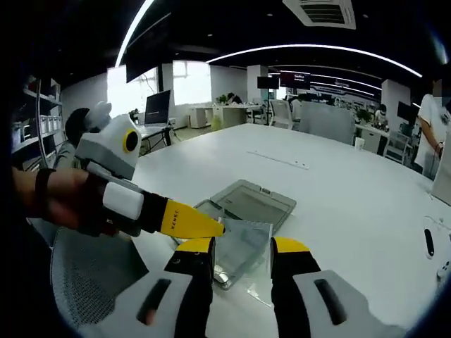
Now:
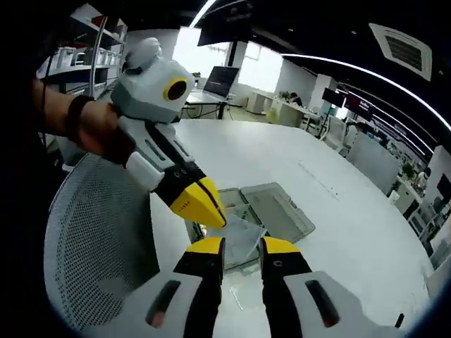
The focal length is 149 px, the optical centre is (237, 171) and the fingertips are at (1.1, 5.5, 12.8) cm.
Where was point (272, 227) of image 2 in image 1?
[253, 219]
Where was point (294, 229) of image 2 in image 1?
[276, 212]
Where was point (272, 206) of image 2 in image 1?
[246, 201]
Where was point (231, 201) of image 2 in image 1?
[207, 213]
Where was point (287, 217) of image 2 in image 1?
[265, 204]
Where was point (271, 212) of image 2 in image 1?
[247, 206]
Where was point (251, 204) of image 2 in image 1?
[225, 208]
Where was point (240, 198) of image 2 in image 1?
[213, 206]
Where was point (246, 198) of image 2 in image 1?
[219, 204]
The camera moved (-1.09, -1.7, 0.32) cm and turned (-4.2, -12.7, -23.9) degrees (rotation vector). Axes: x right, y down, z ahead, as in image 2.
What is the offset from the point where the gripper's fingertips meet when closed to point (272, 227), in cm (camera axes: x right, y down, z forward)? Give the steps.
Match in image 1: (253, 219)
Lens distortion: small
Without the rotation = (253, 219) rotated by (4.2, 12.7, 23.9) degrees = (267, 218)
Shift in y = 218 − 227 = -9 px, too small to triangulate
Estimated depth ≈ 27.2 cm
Right of the camera ≈ 6.8 cm
Down from the camera ≈ 10.8 cm
From the fingertips = (right, down, depth) − fingertips = (6.8, 10.8, 27.2) − (1.1, 5.5, 12.8) = (5.7, 5.3, 14.4) cm
Between the fingers? no
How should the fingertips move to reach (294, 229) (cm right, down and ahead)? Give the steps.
Match in image 1: (276, 212)
Lens distortion: too large to triangulate
Estimated depth ≈ 27.8 cm
Right of the camera ≈ 11.8 cm
Down from the camera ≈ 12.1 cm
From the fingertips = (right, down, depth) − fingertips = (11.8, 12.1, 27.8) − (1.1, 5.5, 12.8) = (10.7, 6.6, 15.0) cm
Between the fingers? no
